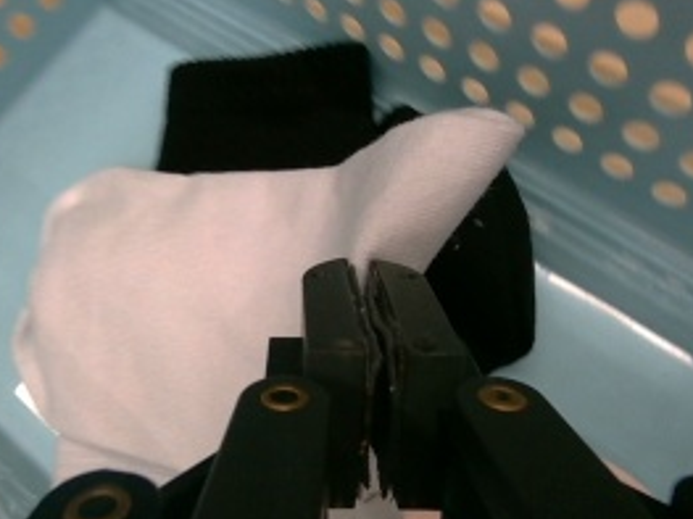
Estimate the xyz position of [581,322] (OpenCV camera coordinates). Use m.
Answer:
(0.068, 0.019, 0.171)

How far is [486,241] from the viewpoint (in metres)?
0.16

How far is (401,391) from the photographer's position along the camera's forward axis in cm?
7.6

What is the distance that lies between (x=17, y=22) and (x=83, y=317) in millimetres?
115

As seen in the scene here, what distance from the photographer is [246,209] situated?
0.543 ft

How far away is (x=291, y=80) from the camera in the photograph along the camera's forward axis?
0.18 m

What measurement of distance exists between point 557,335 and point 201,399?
10.3 centimetres

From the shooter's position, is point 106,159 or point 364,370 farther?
point 106,159

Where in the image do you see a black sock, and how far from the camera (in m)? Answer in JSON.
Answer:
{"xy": [264, 106], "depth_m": 0.180}

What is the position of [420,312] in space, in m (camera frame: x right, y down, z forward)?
(0.011, 0.008, 0.088)

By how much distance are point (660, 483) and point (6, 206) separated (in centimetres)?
22.5

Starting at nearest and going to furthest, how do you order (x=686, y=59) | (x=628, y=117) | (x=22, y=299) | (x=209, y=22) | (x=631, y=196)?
(x=686, y=59) < (x=628, y=117) < (x=631, y=196) < (x=22, y=299) < (x=209, y=22)

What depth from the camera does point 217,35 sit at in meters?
0.21

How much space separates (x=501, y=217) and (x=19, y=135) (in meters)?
0.17

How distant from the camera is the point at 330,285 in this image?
10.0 cm

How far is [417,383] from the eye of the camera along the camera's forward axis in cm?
7.6

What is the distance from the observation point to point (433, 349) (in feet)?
0.25

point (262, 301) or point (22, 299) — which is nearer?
point (262, 301)
